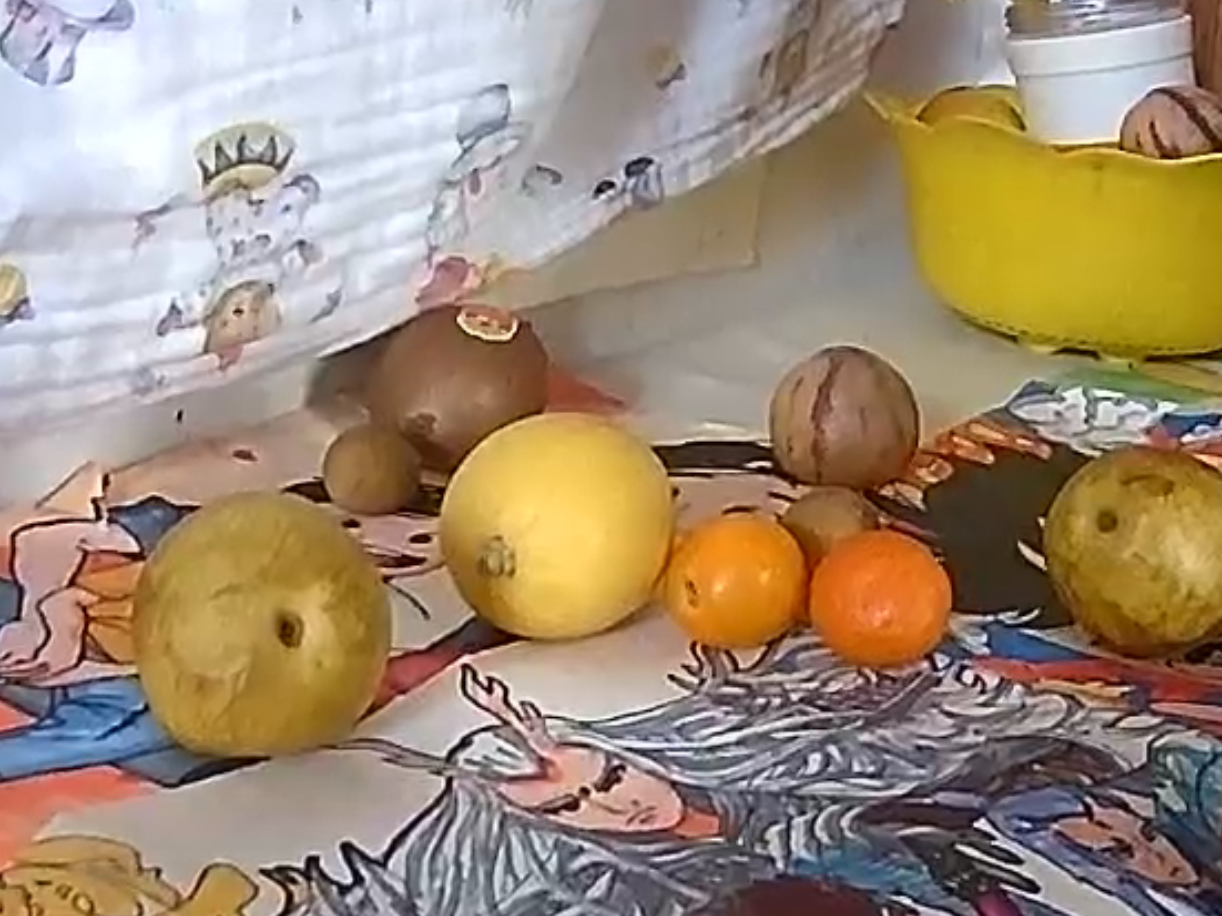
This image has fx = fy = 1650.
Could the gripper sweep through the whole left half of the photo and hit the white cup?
no

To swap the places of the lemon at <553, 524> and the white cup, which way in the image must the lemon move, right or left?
right

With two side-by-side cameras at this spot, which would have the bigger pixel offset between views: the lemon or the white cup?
the lemon

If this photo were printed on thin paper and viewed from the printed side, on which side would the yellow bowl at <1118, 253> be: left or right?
right

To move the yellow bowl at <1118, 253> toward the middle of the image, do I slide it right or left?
left

